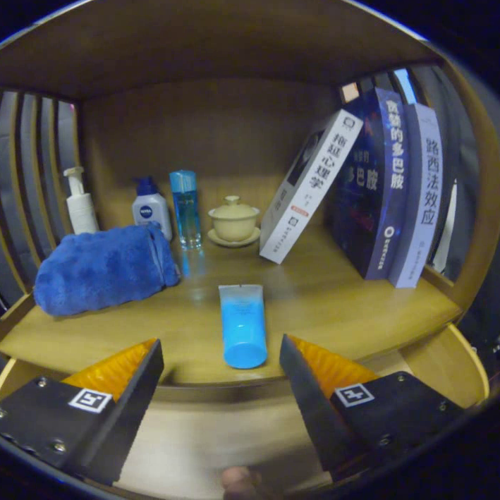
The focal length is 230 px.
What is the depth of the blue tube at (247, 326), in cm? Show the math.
True size ≈ 3.5 cm
Opposite edges: (221, 328), (265, 325)
Size in the image = sqrt((265 - 221)^2 + (328 - 325)^2) = 44 px
Depth = focal length * true size / size in the image = 230 * 3.5 / 44 = 18.3 cm
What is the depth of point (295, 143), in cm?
39.0
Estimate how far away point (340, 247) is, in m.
0.360
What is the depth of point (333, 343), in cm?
18.2
